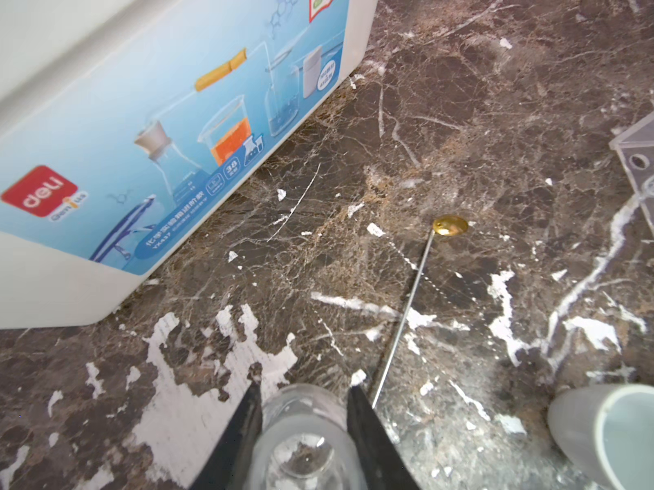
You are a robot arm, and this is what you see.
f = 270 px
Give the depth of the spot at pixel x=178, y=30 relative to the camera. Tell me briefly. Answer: Close to 0.092 m.
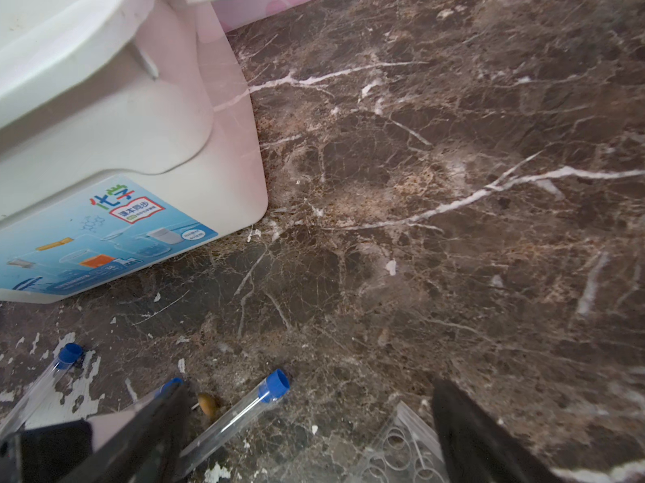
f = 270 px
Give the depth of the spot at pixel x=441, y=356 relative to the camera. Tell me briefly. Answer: Close to 0.181 m.
